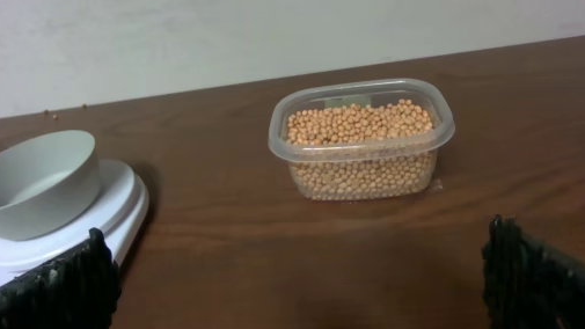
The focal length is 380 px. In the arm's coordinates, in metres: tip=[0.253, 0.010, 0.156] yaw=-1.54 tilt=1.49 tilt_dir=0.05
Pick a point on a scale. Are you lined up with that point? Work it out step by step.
Scale: at (1, 257)
Spot straight below the gripper: below the picture
Offset right in the picture ≈ -0.267 m
Offset up in the picture ≈ 0.151 m
Picture right, in the arm's axes = (cos(yaw), sin(yaw)) = (cos(-1.54), sin(-1.54)) = (0.031, -1.000)
Picture up, in the arm's axes = (-sin(yaw), cos(yaw)) = (1.000, 0.031)
Move = offset right · picture right + offset up · picture up = -0.267 · (0.031, -1.000) + 0.151 · (1.000, 0.031) = (0.143, 0.272) m
Target = tip + move = (0.253, 0.010) + (0.143, 0.272) = (0.396, 0.282) m
Length of the move = √(0.143² + 0.272²) = 0.307 m
Lined up (within 0.02 m)? 0.307 ≥ 0.02, so no
